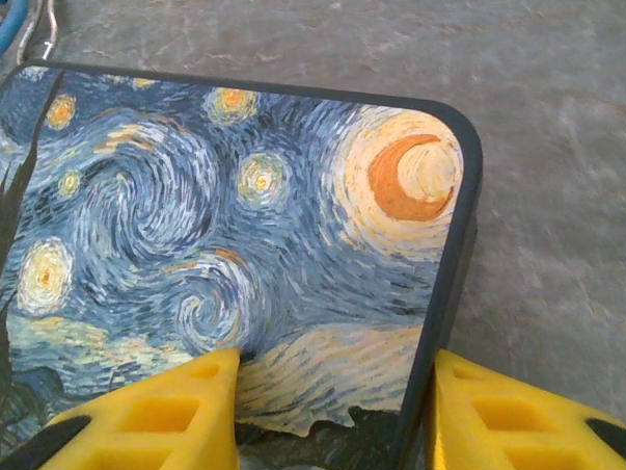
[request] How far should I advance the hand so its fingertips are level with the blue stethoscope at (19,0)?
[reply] 22.9 centimetres.
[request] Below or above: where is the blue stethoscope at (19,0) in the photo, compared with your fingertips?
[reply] Above.
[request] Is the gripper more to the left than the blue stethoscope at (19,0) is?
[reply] Nope.
